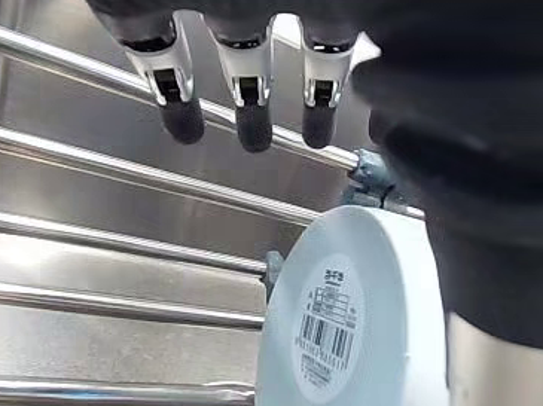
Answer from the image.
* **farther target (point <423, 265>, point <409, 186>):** point <423, 265>
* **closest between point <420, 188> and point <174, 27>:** point <420, 188>
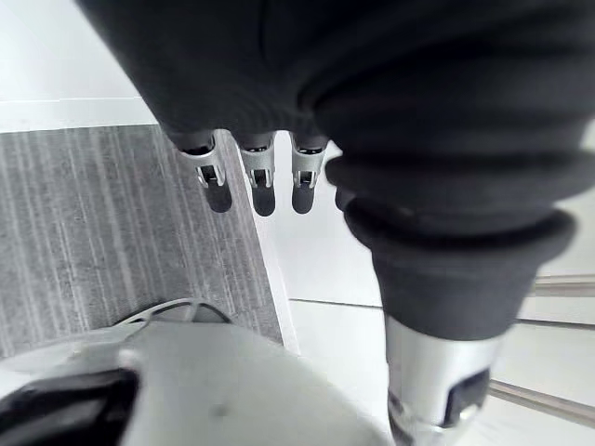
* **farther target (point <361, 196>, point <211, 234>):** point <211, 234>
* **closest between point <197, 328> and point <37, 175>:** point <197, 328>
